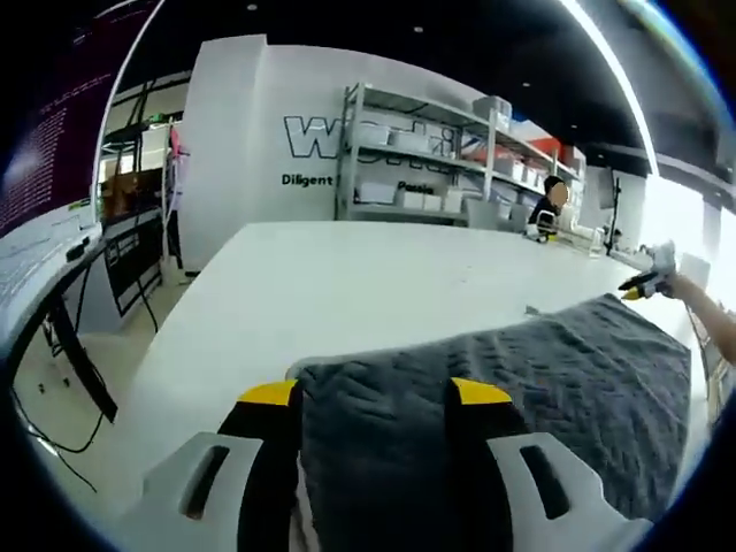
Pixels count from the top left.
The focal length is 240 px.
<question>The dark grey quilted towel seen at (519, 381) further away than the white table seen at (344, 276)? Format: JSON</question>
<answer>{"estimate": false}</answer>
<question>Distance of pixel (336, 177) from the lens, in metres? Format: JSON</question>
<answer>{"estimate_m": 2.42}</answer>
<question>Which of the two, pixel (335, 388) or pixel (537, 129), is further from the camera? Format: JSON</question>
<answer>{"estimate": "pixel (537, 129)"}</answer>
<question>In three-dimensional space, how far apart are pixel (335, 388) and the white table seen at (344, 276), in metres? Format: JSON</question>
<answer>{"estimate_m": 0.25}</answer>
